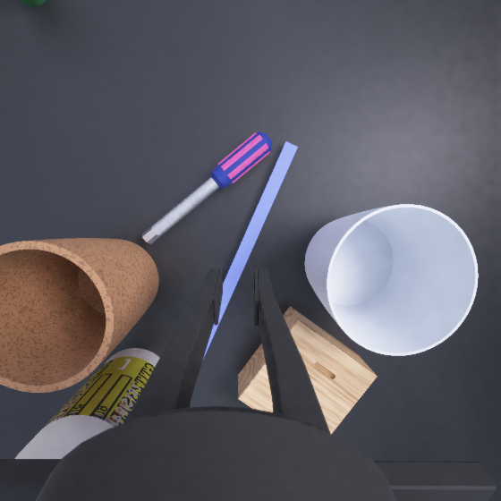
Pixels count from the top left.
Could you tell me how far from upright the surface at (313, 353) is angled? around 90 degrees
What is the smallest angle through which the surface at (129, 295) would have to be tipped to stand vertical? around 2 degrees
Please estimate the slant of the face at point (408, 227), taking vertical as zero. around 4 degrees
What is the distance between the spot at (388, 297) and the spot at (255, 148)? around 15 cm
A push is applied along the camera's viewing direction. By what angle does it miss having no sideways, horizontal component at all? around 6 degrees
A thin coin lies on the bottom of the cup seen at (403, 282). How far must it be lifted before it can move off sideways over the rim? around 7 cm
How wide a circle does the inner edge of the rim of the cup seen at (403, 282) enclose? around 8 cm
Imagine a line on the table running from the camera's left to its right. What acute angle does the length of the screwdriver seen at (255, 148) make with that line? around 39 degrees
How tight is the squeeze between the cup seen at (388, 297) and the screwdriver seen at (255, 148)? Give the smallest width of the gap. around 7 cm
